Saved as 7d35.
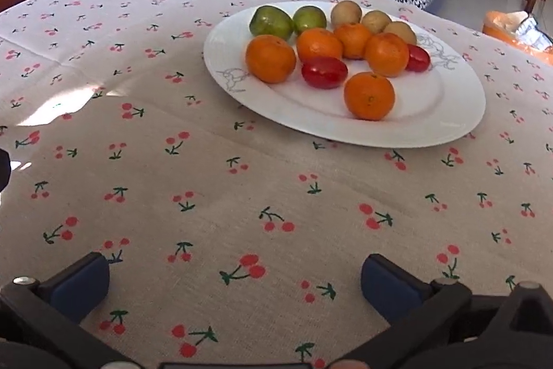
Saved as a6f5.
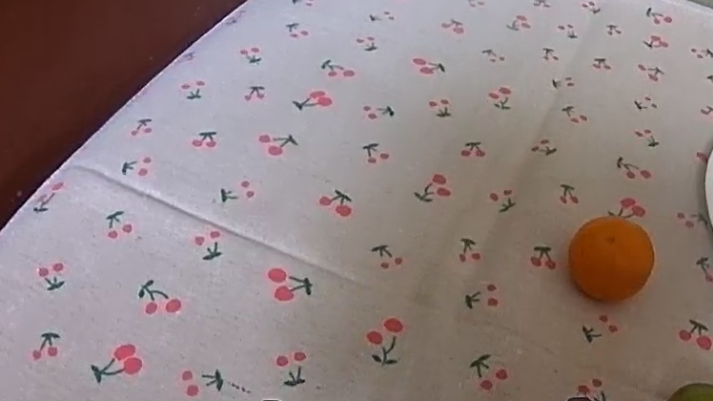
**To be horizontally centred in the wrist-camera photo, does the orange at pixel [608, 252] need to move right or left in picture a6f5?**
Left.

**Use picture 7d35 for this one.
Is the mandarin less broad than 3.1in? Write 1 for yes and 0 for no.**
1

